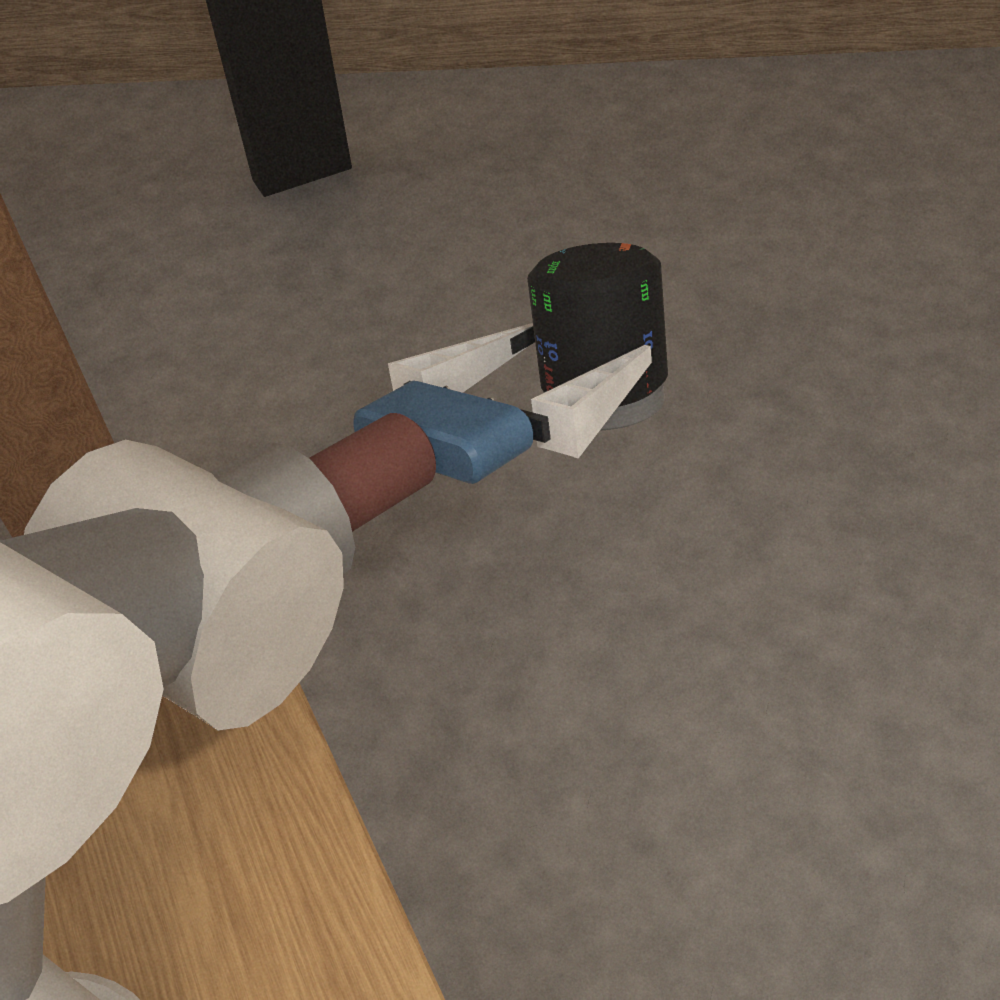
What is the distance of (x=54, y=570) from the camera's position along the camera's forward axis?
14.95 inches

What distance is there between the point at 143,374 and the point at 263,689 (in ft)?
5.761

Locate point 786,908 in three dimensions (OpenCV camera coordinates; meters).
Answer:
(0.354, 0.505, 1.395)

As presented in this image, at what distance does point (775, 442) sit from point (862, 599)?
34.2 cm

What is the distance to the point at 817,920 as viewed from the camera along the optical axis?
1.383 metres

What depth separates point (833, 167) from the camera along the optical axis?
8.025 feet

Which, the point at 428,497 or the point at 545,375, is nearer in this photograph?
the point at 545,375

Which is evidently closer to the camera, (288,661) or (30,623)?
(30,623)

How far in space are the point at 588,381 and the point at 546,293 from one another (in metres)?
0.067

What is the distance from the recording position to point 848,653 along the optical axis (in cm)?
163.2

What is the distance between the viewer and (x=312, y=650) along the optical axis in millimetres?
531

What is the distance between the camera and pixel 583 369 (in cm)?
67.5

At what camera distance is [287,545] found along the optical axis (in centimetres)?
47.9

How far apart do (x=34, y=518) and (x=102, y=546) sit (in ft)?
0.316

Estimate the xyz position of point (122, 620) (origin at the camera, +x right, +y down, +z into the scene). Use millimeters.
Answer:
(-113, 36, 338)

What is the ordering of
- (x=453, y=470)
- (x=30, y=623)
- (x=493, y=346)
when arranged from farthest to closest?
1. (x=493, y=346)
2. (x=453, y=470)
3. (x=30, y=623)

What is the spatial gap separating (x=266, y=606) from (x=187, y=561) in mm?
45

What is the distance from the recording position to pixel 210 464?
1.967 meters

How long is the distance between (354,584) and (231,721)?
4.210 ft

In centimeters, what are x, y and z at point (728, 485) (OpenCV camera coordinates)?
(37.7, -2.4, 186.0)

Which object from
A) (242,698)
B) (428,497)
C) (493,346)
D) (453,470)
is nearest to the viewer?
(242,698)

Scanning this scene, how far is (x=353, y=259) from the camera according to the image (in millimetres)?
2335
